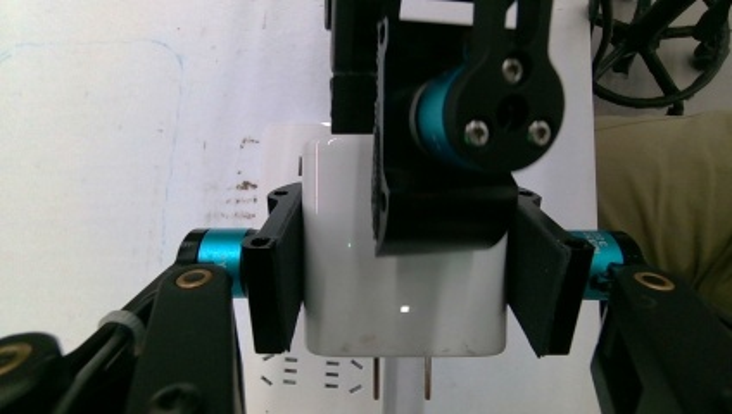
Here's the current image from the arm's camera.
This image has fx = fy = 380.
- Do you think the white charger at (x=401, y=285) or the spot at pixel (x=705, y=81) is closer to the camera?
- It looks like the white charger at (x=401, y=285) is nearer.
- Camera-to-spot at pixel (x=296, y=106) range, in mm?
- 278 millimeters, roughly.
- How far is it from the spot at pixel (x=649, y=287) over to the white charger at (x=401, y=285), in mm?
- About 44 millimeters apart.
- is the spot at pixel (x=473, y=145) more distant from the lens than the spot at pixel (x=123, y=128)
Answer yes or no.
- no
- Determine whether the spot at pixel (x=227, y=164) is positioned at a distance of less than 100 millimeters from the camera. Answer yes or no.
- no
